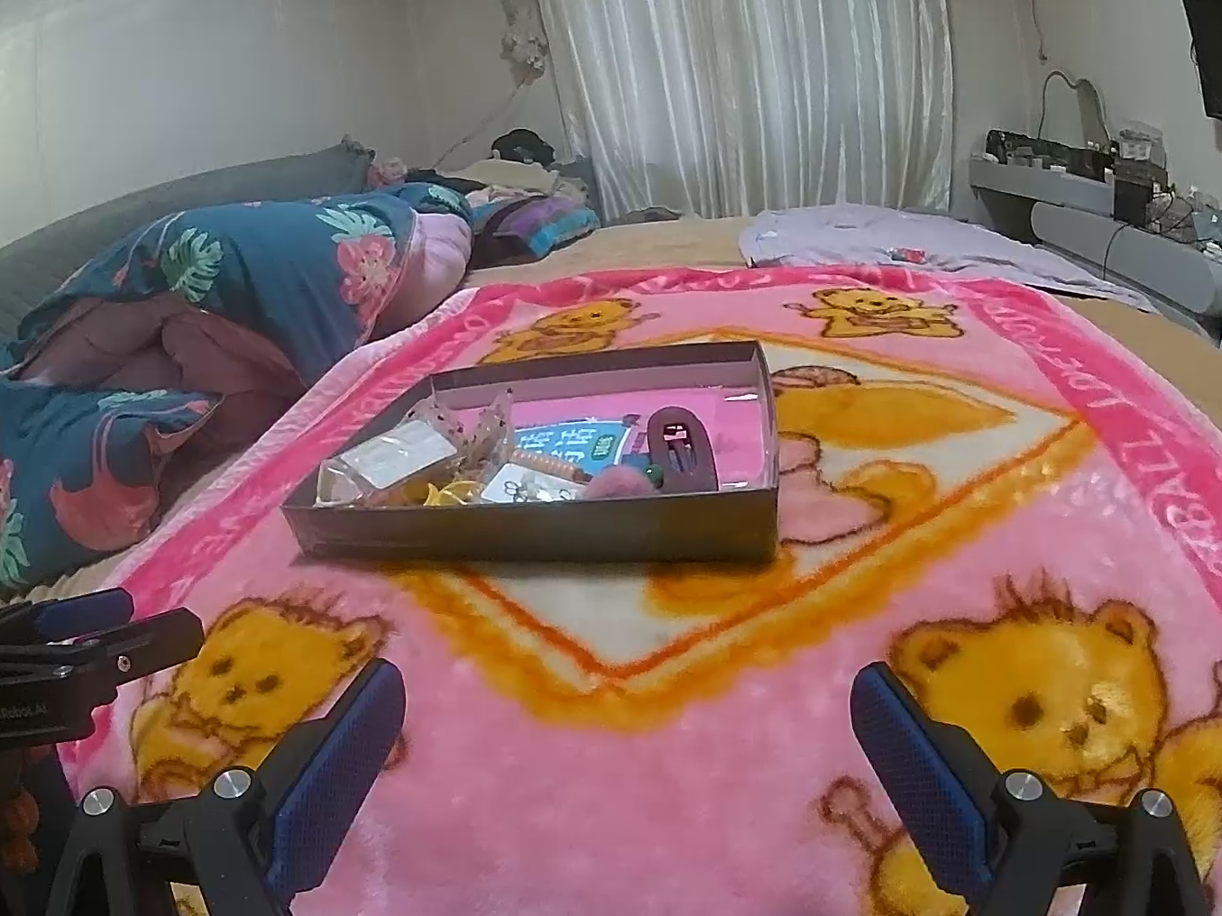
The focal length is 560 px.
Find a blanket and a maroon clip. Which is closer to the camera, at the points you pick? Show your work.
Blanket: pixel (624, 851), depth: about 15.4 cm
Maroon clip: pixel (679, 444), depth: about 30.0 cm
Compare the depths: 15.4 < 30.0
Answer: blanket
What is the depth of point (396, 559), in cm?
30.6
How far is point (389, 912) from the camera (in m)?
0.14
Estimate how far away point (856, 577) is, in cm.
24.2
